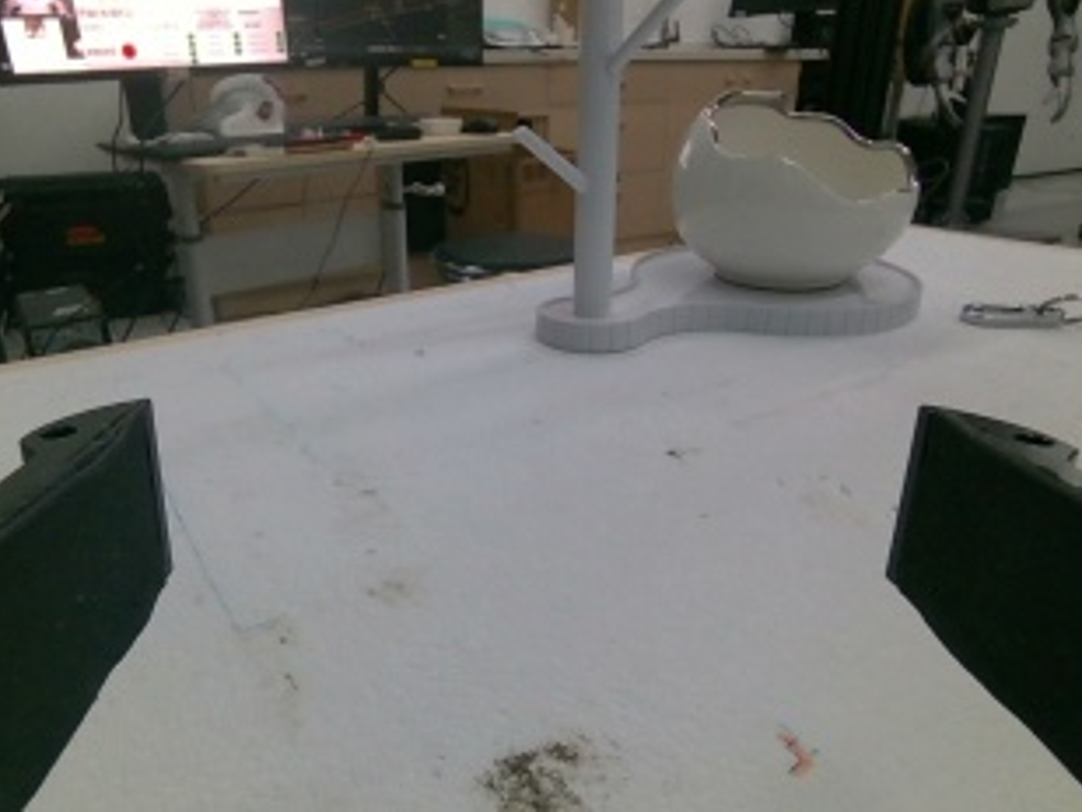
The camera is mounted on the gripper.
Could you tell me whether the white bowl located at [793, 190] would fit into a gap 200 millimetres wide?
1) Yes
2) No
1) Yes
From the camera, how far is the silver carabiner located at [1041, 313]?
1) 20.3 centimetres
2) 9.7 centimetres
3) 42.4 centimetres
3) 42.4 centimetres
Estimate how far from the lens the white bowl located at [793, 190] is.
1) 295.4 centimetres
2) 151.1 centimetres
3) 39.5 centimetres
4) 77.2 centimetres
3) 39.5 centimetres
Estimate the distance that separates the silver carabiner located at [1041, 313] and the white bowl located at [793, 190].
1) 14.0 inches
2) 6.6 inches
2) 6.6 inches
